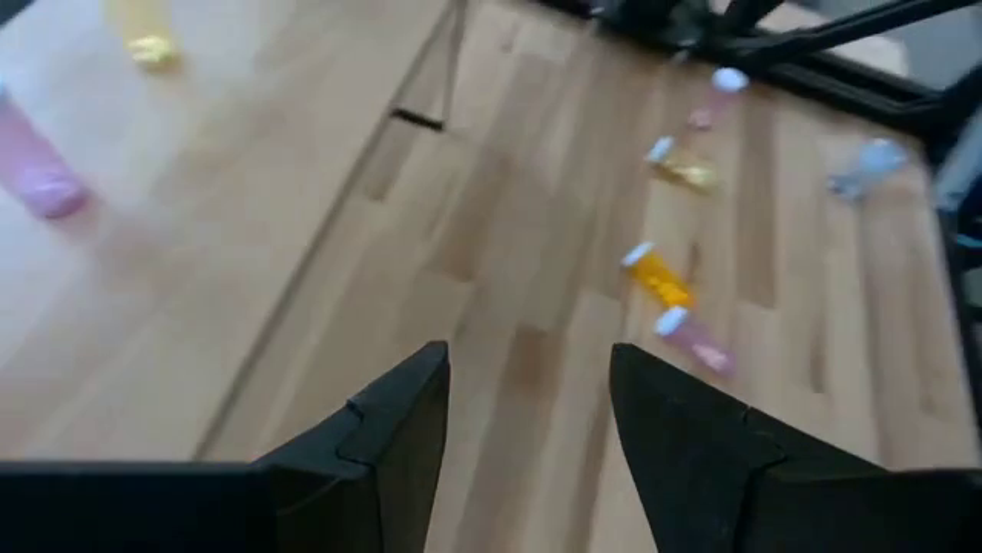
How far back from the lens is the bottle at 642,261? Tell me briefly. 42.2 cm.
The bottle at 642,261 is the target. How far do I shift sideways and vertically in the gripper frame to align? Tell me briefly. Move 11.4 cm right and 7.3 cm down.
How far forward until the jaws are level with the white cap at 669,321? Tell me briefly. Roughly 27.1 cm.
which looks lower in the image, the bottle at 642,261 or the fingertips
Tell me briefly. In the image, the fingertips appear lower than the bottle at 642,261.
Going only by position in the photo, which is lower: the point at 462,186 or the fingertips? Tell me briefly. The fingertips are lower in the photo.
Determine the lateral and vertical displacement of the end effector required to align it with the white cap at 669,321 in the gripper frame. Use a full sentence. It's 13.1 cm right and 11.3 cm down in the gripper's frame.
